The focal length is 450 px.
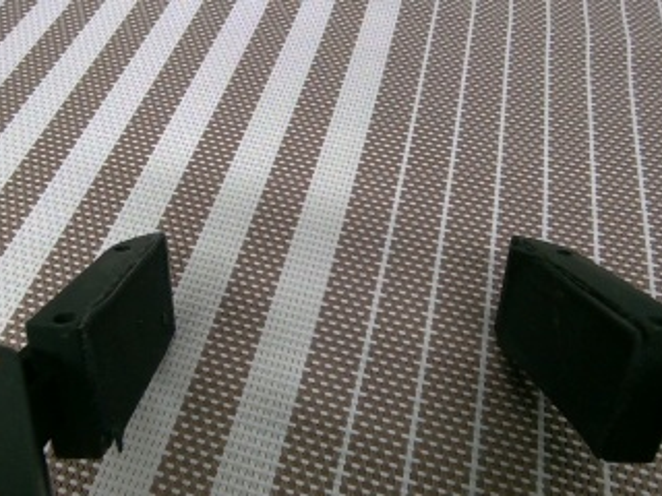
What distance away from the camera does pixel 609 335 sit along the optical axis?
0.07 meters

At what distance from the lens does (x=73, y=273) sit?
103mm

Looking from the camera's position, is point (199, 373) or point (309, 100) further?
point (309, 100)

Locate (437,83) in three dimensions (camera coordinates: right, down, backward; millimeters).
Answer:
(33, -52, -144)

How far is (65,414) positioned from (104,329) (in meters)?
0.01

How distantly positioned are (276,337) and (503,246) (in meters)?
0.06

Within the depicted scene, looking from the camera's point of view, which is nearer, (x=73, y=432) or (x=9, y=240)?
(x=73, y=432)

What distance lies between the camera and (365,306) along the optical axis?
107mm

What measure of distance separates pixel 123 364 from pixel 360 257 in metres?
0.06

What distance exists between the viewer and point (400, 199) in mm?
122

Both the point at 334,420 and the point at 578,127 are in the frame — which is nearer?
the point at 334,420

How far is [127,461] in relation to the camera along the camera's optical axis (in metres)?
0.09

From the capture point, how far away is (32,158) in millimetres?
120

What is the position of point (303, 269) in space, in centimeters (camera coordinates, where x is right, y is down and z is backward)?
(-0.7, 0.5, -11.0)

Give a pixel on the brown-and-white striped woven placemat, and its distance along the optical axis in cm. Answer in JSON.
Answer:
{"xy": [358, 135], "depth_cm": 13.2}

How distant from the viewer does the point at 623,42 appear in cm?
15.7

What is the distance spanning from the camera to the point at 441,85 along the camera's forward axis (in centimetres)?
14.4

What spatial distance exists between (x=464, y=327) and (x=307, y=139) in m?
0.07
